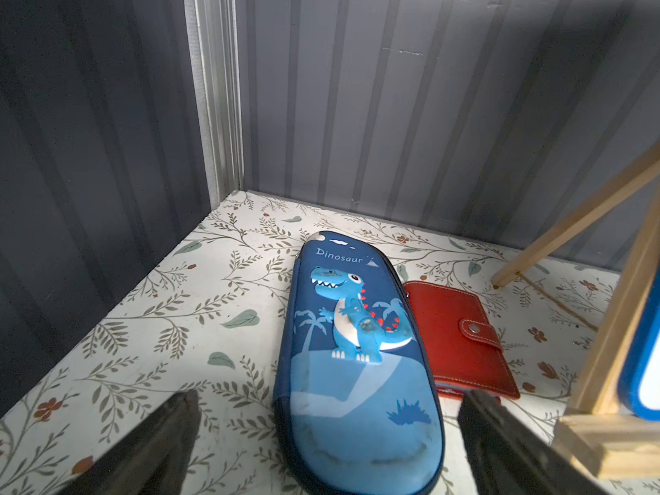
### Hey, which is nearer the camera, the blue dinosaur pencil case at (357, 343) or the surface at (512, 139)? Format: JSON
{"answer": "blue dinosaur pencil case at (357, 343)"}

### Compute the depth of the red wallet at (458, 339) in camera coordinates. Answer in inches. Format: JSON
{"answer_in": 9.5}

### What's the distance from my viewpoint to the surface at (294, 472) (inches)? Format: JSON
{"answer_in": 6.2}

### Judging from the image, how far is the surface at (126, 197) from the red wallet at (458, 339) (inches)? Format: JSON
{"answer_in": 13.4}

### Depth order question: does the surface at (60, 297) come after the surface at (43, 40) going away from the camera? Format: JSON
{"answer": true}

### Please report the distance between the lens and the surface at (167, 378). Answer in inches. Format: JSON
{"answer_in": 7.9}

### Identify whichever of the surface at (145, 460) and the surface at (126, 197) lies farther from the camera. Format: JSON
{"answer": "surface at (126, 197)"}

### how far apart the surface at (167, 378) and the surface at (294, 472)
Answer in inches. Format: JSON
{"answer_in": 4.4}

